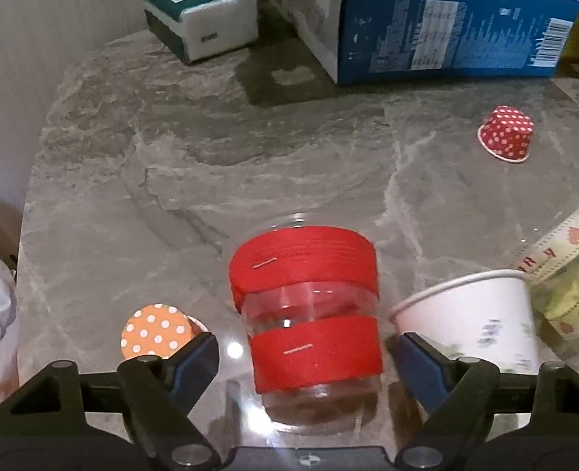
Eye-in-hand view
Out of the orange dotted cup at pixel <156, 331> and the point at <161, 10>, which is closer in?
the orange dotted cup at pixel <156, 331>
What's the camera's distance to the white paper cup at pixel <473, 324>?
14 centimetres
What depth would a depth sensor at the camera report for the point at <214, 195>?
26 centimetres
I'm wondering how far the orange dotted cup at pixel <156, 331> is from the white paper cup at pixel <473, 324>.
14 centimetres
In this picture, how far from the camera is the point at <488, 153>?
29 centimetres
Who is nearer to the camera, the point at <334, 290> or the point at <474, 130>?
the point at <334, 290>
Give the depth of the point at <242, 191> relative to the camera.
26 centimetres
